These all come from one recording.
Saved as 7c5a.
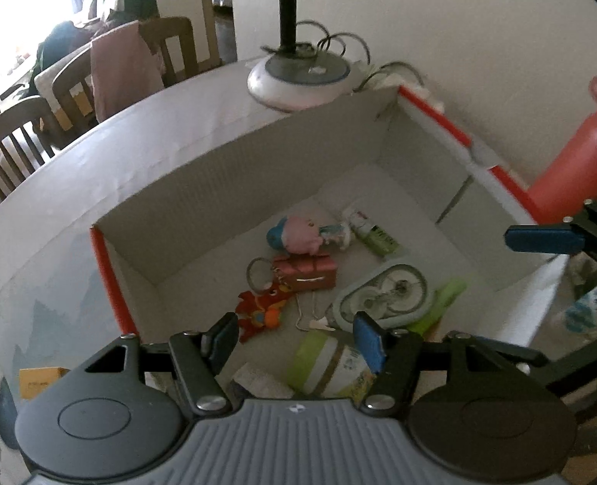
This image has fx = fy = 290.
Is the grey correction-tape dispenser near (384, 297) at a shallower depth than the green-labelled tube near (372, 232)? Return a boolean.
true
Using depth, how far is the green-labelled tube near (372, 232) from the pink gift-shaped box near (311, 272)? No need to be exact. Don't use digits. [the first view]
seven centimetres
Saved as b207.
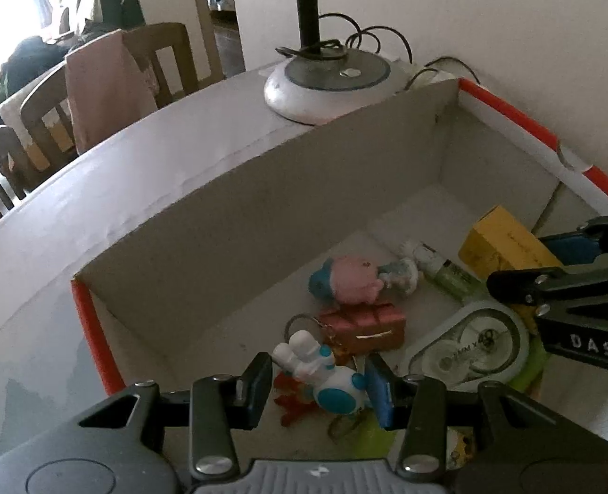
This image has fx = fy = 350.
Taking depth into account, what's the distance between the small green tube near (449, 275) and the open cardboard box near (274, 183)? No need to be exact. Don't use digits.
fourteen centimetres
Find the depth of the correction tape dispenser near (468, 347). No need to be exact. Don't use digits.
eighteen centimetres
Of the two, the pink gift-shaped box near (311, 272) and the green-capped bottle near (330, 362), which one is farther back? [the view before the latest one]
the pink gift-shaped box
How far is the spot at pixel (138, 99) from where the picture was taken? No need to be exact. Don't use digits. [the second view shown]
seventy-nine centimetres
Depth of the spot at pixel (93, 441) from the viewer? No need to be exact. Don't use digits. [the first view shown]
four centimetres
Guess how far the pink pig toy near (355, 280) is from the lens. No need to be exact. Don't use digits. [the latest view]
twenty-two centimetres
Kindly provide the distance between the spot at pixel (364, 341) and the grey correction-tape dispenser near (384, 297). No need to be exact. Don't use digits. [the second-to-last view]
ten centimetres
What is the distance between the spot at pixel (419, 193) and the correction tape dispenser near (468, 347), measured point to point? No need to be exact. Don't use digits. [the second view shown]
fifteen centimetres
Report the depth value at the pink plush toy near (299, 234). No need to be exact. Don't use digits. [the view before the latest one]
twenty-four centimetres
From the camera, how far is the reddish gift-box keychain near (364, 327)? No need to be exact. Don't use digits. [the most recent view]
twenty centimetres
